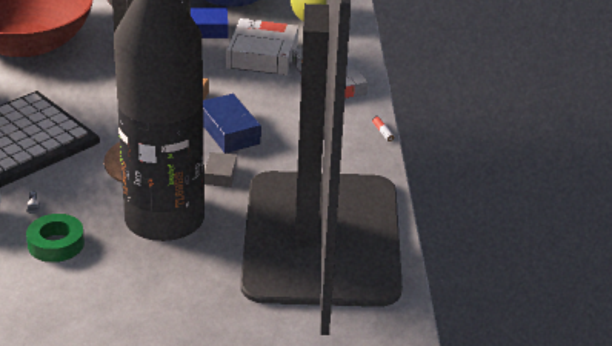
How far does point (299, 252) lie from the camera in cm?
131.7

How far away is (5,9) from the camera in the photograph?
5.568ft

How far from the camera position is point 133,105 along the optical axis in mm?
1243

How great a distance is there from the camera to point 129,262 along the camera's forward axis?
4.306 ft

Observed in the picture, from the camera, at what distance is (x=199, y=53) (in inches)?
48.56

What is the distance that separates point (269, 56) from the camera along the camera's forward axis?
160.7 cm

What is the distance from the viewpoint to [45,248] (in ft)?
4.257

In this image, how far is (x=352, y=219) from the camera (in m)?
1.366

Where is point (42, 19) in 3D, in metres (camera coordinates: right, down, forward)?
(-0.362, -0.213, 1.700)

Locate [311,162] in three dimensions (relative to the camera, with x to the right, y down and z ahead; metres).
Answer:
(0.006, -0.011, 1.257)
